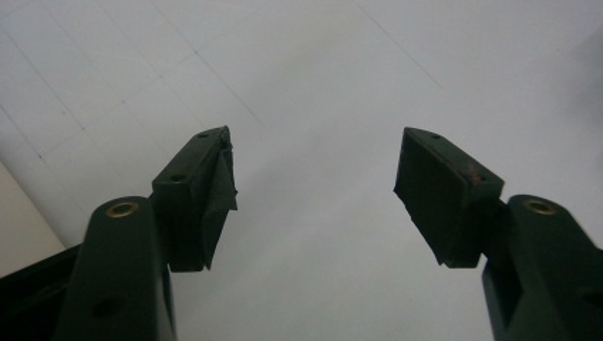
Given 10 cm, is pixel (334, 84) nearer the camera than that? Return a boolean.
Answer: False
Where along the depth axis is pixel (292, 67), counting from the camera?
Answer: 0.223 m or so.
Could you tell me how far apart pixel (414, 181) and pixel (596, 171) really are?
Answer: Roughly 0.218 m in a straight line.
